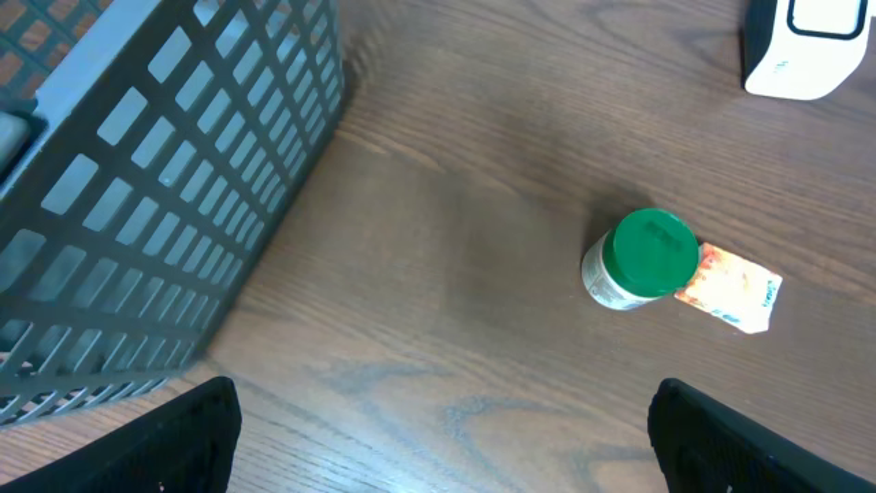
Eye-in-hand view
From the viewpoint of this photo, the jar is 0.331 metres away.
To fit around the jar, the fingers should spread 0.063 metres.
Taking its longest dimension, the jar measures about 0.094 metres.
